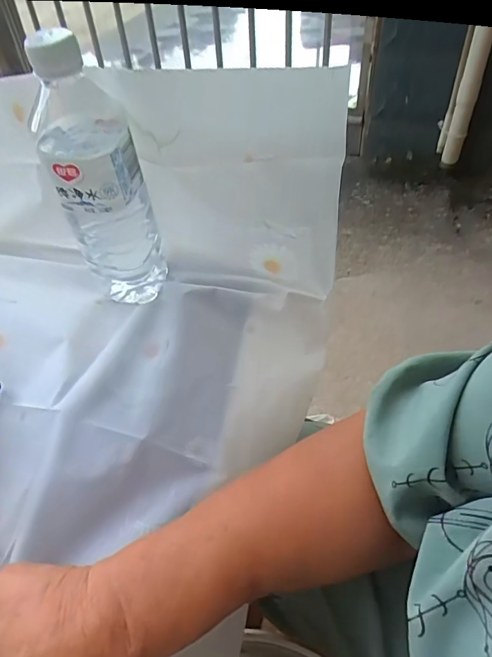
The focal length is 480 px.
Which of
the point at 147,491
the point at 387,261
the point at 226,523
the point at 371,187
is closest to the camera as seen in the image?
the point at 226,523

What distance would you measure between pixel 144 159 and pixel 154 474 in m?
0.23

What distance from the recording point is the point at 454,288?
1146 mm

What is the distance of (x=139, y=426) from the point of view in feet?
1.10

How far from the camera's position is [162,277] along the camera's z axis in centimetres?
45.4

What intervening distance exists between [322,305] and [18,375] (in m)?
0.26

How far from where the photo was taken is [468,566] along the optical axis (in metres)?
0.21

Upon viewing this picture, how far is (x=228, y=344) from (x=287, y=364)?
0.05 meters

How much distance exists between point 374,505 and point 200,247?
254 millimetres

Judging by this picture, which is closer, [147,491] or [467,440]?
[467,440]

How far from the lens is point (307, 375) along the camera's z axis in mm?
385

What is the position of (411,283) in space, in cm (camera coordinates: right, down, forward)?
(41.3, -11.3, 119.0)

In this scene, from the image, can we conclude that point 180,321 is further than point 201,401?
Yes

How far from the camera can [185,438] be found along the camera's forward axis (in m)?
0.33

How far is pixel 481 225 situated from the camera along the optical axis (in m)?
1.31

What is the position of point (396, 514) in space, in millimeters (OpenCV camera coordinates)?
(83, 102, 261)

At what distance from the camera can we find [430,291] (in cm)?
115.9

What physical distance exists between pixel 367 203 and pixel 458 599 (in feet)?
4.46

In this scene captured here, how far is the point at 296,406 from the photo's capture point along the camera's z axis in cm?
37.1

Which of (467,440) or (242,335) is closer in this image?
(467,440)

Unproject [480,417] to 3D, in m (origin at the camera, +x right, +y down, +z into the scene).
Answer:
(0.120, 0.046, 0.244)

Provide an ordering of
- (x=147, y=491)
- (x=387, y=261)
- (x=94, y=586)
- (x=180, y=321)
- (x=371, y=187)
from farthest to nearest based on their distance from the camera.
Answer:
(x=371, y=187), (x=387, y=261), (x=180, y=321), (x=147, y=491), (x=94, y=586)

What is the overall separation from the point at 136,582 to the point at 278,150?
28.1cm
